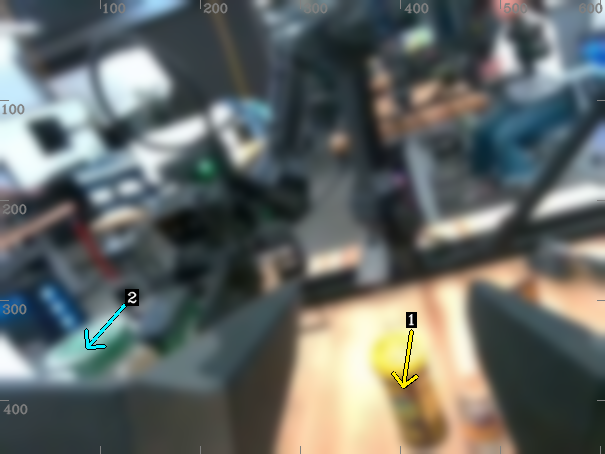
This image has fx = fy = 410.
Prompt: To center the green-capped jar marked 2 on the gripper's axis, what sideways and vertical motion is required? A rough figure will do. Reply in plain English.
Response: Getting the TCP in line with the green-capped jar marked 2 takes 6 inches to the left and 3 inches down.

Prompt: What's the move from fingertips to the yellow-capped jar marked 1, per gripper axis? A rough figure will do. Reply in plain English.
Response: For the jaws to reach the yellow-capped jar marked 1, they need to travel 1 inch to the right, 8 inches down and 7 inches forward.

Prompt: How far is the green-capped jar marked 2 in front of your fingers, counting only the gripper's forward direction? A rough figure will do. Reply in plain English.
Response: Ignoring sideways offset, the green-capped jar marked 2 is ahead of the fingertips along the approach axis by 4 inches.

